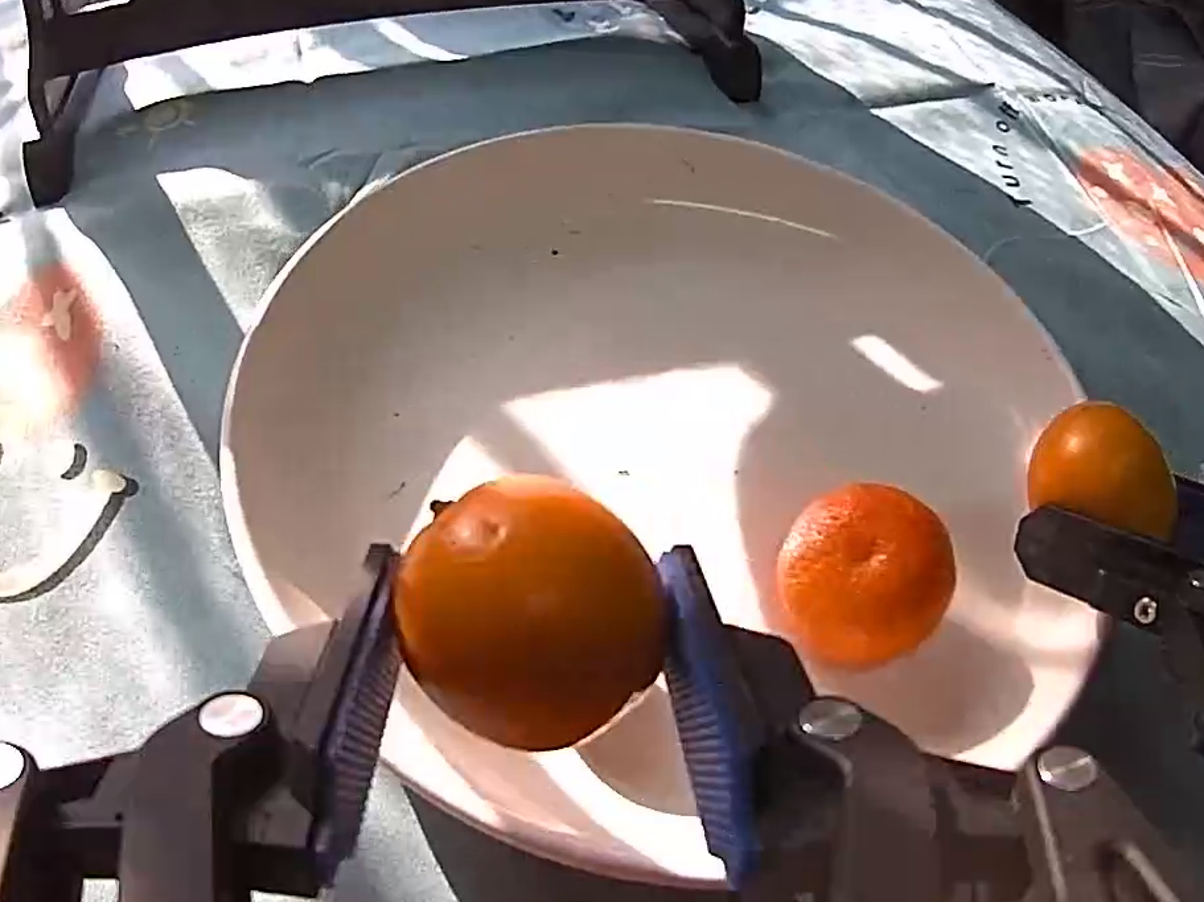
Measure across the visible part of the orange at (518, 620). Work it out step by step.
Physical size ≈ 3.5 cm
Edge pixels: (435, 704), (619, 520)
Apparent size = √((619 − 435)² + (704 − 520)²) = 260 px
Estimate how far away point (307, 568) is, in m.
0.182
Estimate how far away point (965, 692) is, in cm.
17.7
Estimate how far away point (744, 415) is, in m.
0.244
